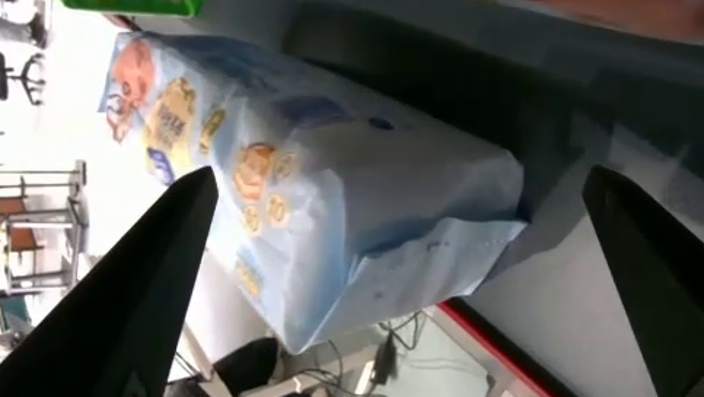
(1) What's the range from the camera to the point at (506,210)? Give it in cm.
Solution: 20.0 centimeters
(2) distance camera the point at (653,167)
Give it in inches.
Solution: 6.6 inches
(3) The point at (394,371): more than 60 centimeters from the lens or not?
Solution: yes
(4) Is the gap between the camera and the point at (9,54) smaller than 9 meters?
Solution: yes
